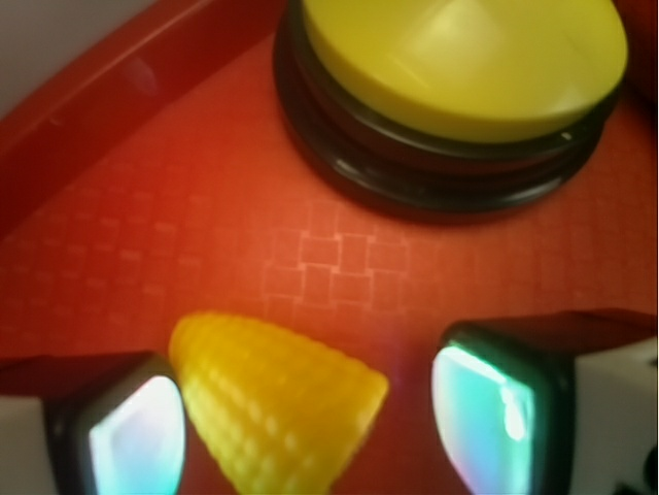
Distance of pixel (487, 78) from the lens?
5.6 centimetres.
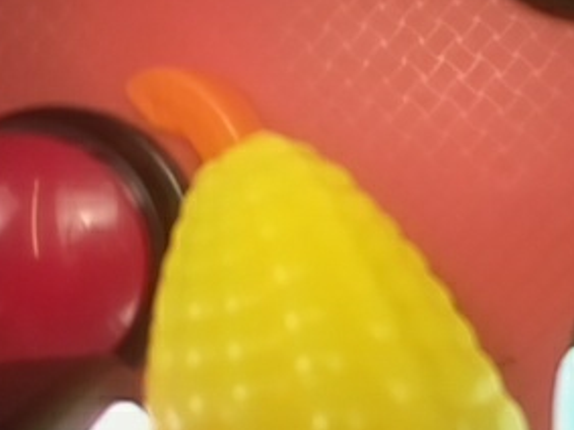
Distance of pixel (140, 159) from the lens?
19.7 centimetres.
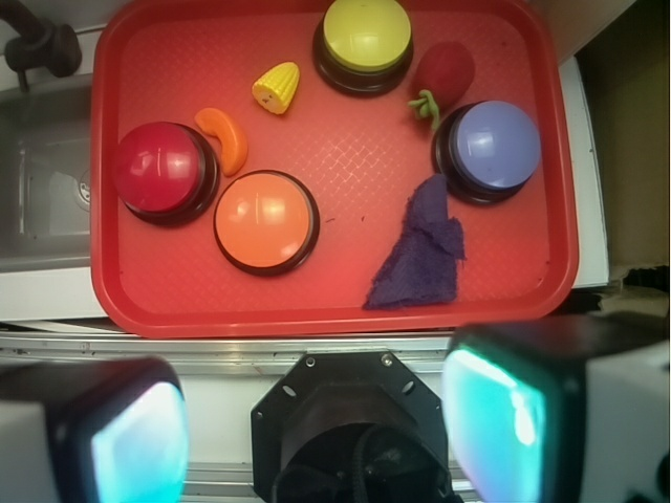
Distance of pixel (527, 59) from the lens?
30.4 centimetres.
